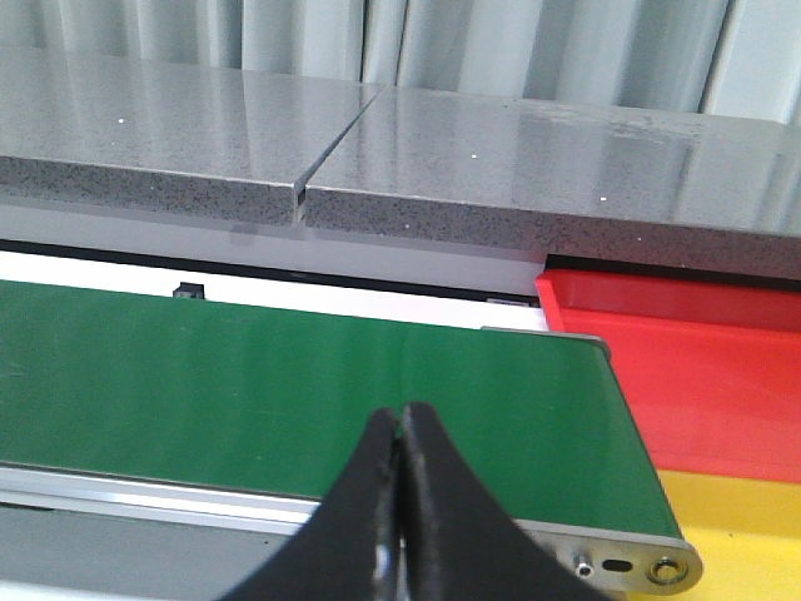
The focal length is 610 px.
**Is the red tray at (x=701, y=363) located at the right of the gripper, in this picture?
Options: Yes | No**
Yes

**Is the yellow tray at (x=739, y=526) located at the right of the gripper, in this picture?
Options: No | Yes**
Yes

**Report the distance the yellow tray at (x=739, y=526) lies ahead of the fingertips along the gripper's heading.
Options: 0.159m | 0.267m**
0.159m

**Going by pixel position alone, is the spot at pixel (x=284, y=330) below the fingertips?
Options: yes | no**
no

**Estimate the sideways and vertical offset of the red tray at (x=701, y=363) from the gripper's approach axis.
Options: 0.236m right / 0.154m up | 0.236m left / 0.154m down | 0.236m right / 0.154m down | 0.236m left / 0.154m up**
0.236m right / 0.154m down

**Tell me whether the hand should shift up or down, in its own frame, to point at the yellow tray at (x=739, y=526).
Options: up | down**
down

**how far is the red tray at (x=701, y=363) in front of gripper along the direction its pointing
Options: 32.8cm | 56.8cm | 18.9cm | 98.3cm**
32.8cm

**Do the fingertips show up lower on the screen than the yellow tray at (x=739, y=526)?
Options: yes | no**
no

